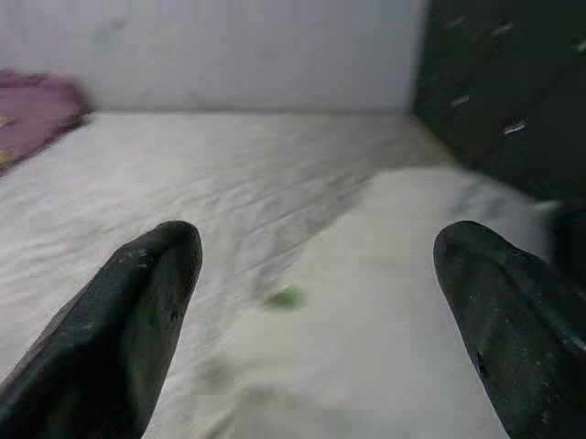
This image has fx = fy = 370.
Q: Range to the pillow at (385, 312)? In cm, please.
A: Roughly 36.2cm from the viewpoint.
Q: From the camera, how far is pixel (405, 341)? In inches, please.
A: It's roughly 13.3in from the lens.
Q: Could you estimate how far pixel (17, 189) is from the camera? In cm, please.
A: Depth: 88.8cm.
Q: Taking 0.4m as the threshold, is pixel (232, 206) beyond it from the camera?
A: Yes.
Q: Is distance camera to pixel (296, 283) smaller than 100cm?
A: Yes.
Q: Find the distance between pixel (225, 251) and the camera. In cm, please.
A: Somewhere near 68.5cm.
